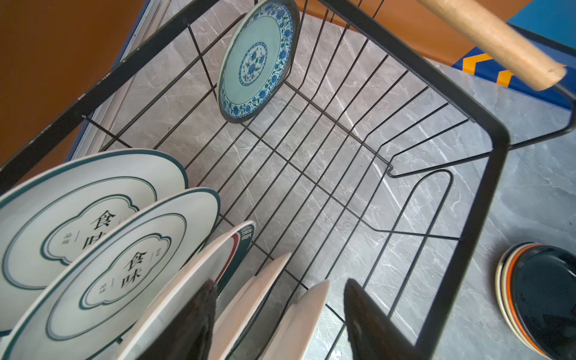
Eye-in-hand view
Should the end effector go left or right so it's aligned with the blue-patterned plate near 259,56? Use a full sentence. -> The side of the gripper that the blue-patterned plate near 259,56 is on is the left.
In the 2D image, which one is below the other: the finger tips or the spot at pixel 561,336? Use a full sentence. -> In the 2D image, the spot at pixel 561,336 is below the finger tips.
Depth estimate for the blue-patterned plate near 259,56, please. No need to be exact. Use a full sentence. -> In this image, the depth of the blue-patterned plate near 259,56 is roughly 10 inches.
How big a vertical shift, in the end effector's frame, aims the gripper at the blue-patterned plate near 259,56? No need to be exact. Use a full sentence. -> The up/down move of the end effector in its own frame that lines it up with the blue-patterned plate near 259,56 is 4 inches up.
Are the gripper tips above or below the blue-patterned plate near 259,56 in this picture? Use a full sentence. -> In the picture, the gripper tips are below the blue-patterned plate near 259,56.
